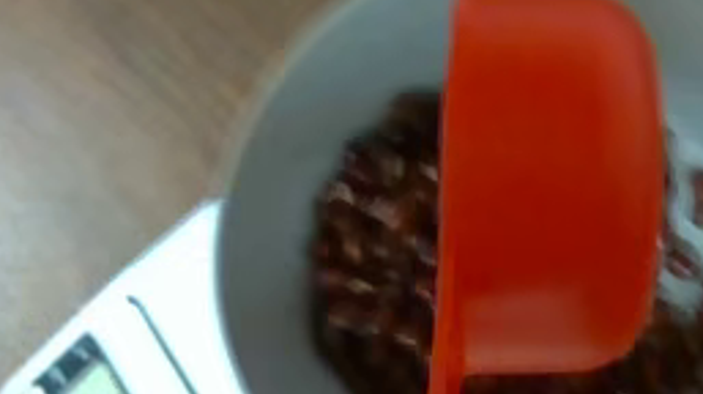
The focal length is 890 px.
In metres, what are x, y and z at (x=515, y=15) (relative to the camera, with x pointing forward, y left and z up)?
(0.127, -0.024, 0.027)

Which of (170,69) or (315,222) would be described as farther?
(170,69)

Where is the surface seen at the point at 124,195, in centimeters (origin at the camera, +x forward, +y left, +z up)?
(29.7, 7.2, 0.1)

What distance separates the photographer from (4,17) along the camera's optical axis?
331mm

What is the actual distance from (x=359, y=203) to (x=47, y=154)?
0.15 metres

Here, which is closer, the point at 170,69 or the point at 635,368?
the point at 635,368

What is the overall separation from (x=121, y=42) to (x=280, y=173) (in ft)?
0.46

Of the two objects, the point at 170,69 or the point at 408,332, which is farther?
the point at 170,69

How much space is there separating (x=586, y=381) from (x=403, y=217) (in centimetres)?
5.4

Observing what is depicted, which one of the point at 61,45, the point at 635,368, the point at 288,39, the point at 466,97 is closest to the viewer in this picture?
the point at 466,97

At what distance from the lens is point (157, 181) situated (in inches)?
11.57

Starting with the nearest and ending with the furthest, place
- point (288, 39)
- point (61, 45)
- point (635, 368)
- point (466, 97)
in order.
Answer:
1. point (466, 97)
2. point (635, 368)
3. point (288, 39)
4. point (61, 45)

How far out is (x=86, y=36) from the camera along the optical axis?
317 mm

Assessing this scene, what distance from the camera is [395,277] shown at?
19.6 cm

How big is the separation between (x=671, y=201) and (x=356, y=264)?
7.3 cm

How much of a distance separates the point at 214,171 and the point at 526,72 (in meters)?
0.18

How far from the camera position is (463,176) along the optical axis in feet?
0.39

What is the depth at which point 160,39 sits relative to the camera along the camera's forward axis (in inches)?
12.07

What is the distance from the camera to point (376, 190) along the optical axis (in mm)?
202

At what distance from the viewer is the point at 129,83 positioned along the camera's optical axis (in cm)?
30.7

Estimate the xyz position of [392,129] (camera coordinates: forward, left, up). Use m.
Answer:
(0.206, -0.010, 0.016)

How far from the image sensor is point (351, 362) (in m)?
0.19
